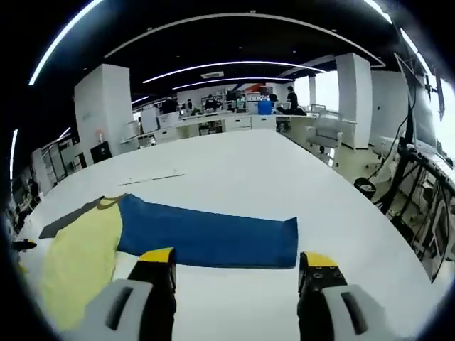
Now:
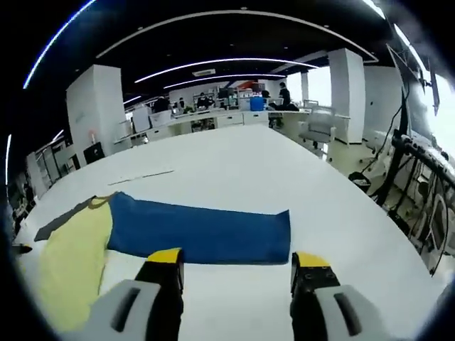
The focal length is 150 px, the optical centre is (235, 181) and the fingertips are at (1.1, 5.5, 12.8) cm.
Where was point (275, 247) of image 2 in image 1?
[283, 252]
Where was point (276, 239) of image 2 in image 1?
[283, 244]
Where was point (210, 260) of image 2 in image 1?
[218, 263]
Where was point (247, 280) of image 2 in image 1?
[254, 284]
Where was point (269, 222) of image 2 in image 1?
[276, 228]
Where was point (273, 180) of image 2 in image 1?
[280, 185]
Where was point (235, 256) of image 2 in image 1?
[243, 260]
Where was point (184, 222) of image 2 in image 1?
[192, 226]
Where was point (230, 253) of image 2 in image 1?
[238, 258]
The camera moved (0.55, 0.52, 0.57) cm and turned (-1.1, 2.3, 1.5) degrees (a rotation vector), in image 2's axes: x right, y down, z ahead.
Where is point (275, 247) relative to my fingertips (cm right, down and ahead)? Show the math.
Match in image 1: (283, 252)
Lens distortion: too large to triangulate
Estimated depth ≈ 17.5 cm
Right of the camera ≈ 5.1 cm
Down from the camera ≈ 8.4 cm
Offset = (right, down, depth) - fingertips = (5.1, 8.4, 17.5) - (1.1, 5.5, 12.8) = (4.0, 2.9, 4.7) cm
Would closing now pinch that exact spot? no
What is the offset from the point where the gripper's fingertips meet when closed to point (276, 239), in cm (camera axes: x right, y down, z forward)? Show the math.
Match in image 1: (283, 244)
Lens distortion: small
Corrected for the turn = (283, 244) rotated by (1.1, -2.3, -1.5) degrees = (278, 239)
Parallax in x = 278 - 276 = 2 px, too small to triangulate
Estimated depth ≈ 18.8 cm
Right of the camera ≈ 5.5 cm
Down from the camera ≈ 7.8 cm
Offset = (right, down, depth) - fingertips = (5.5, 7.8, 18.8) - (1.1, 5.5, 12.8) = (4.4, 2.3, 6.0) cm
Would closing now pinch that exact spot? no
